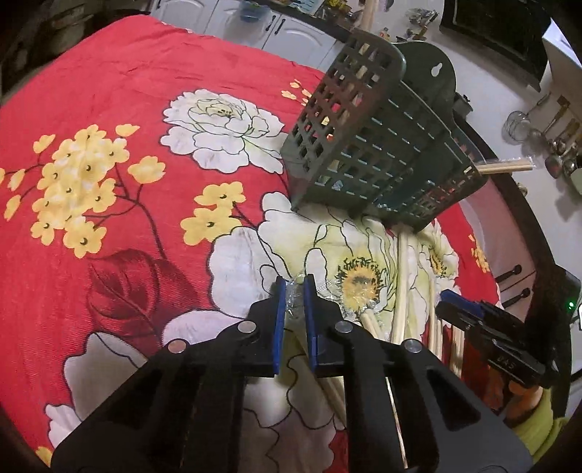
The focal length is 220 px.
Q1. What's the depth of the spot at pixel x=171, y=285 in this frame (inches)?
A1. 3.4 inches

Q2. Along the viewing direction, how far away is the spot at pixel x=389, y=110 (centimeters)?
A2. 9.7 centimeters

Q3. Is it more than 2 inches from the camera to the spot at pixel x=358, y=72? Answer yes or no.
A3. yes

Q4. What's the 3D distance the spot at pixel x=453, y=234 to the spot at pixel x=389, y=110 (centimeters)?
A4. 29.4 centimeters

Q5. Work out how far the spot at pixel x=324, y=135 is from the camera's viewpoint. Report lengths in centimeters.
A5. 13.0 centimeters

